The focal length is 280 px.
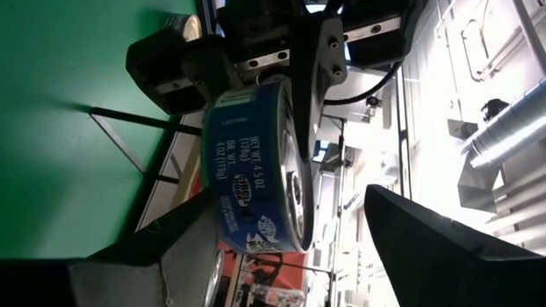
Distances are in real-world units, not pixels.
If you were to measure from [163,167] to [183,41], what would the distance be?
1.334ft

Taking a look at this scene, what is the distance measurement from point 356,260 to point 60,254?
4655mm

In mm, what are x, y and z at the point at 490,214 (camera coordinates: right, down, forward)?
(1783, 501, 2306)

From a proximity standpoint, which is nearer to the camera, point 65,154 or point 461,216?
point 65,154

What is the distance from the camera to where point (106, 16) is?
33.7 centimetres

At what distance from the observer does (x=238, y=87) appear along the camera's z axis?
0.600 feet

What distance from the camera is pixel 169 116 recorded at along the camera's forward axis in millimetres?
570

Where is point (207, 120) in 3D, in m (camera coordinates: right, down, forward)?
(-0.026, -0.013, 0.114)

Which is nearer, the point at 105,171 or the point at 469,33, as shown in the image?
the point at 105,171

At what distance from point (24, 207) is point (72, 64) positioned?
154 millimetres

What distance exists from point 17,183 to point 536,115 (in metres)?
2.494

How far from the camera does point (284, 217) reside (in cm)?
11.0

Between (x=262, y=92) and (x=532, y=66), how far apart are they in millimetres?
3189

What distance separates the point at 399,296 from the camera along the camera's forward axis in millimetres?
84

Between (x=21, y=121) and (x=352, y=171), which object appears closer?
(x=21, y=121)

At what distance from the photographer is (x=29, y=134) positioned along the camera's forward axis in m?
0.267

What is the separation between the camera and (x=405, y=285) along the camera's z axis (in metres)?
0.081

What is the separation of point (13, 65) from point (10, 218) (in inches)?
5.54

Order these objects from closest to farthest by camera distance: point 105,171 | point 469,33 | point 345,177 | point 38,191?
1. point 38,191
2. point 105,171
3. point 469,33
4. point 345,177

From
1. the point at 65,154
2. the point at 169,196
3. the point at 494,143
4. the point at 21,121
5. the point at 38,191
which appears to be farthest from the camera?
the point at 494,143

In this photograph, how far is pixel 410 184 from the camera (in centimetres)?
305.4

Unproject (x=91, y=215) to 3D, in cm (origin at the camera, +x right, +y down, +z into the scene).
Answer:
(-24.6, 8.4, 38.4)

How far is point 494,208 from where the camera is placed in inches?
91.04
